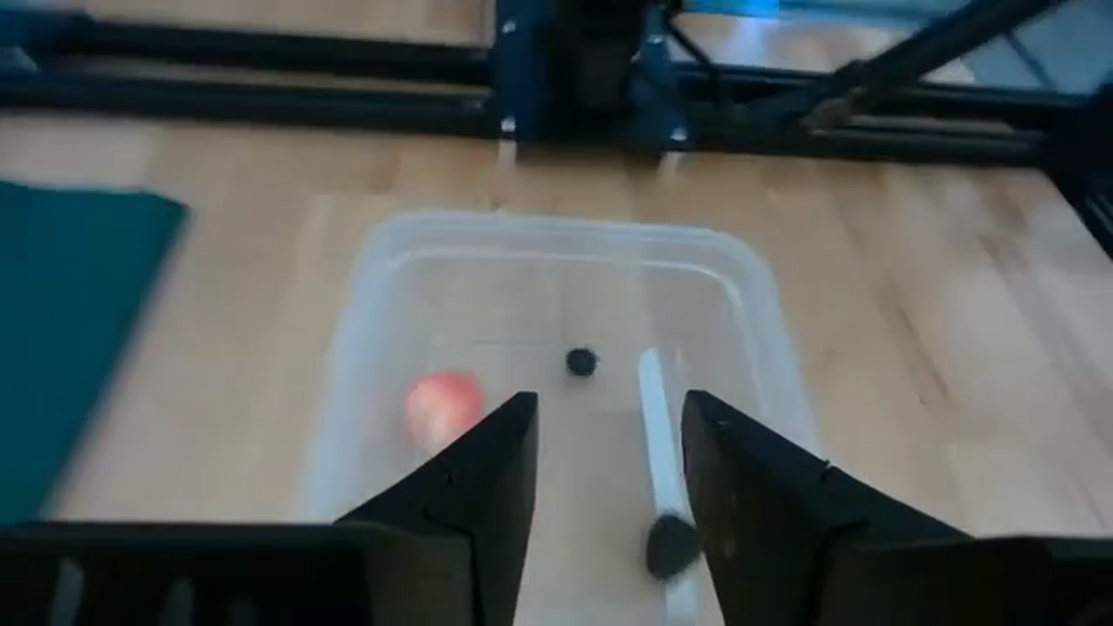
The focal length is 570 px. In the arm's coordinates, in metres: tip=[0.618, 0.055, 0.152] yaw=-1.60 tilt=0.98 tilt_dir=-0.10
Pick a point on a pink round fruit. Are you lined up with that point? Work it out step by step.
Pink round fruit: pixel (446, 400)
Where the gripper would land, going straight down: (553, 580)
Offset right in the picture ≈ -0.049 m
Offset up in the picture ≈ 0.063 m
Picture right, in the arm's axes = (cos(yaw), sin(yaw)) = (cos(-1.60), sin(-1.60)) = (-0.029, -1.000)
Picture up, in the arm's axes = (-sin(yaw), cos(yaw)) = (1.000, -0.029)
Move = offset right × picture right + offset up × picture up = -0.049 × (-0.029, -1.000) + 0.063 × (1.000, -0.029) = (0.064, 0.047) m
New position = tip + move = (0.618, 0.055) + (0.064, 0.047) = (0.682, 0.102) m
Length of the move = √(0.064² + 0.047²) = 0.079 m
Lined up (within 0.02 m)? 0.079 ≥ 0.02, so no
